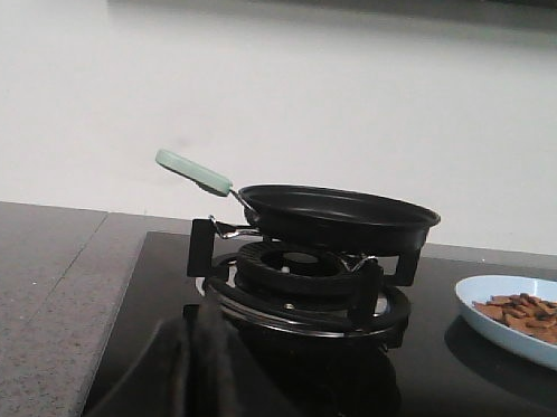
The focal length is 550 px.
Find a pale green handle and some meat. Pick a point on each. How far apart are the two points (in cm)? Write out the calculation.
Pale green handle: pixel (194, 171), depth ≈ 41.2 cm
Meat: pixel (520, 311), depth ≈ 46.4 cm
Gap in the image plane ≈ 29.5 cm
Depth gap = 46.4 - 41.2 = 5.2 cm
Total distance = √(gap in the image plane² + depth gap²) = √(29.5² + 5.2²) = 30.0 cm
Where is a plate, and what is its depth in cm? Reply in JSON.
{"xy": [479, 291], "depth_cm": 52.2}
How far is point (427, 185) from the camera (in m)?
0.740
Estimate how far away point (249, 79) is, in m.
0.705
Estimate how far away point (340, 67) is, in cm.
69.9
